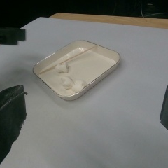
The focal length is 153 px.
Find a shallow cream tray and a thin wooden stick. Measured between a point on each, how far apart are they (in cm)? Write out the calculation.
Shallow cream tray: at (104, 52), depth ≈ 33.4 cm
Thin wooden stick: at (71, 58), depth ≈ 36.5 cm
Gap across the image ≈ 7.5 cm
Depth gap = 36.5 − 33.4 = 3.1 cm
Distance = √(gap across the image² + depth gap²) = √(7.5² + 3.1²) = 8.1 cm
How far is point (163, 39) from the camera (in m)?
0.34
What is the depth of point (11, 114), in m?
0.07
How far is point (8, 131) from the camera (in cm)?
7.1
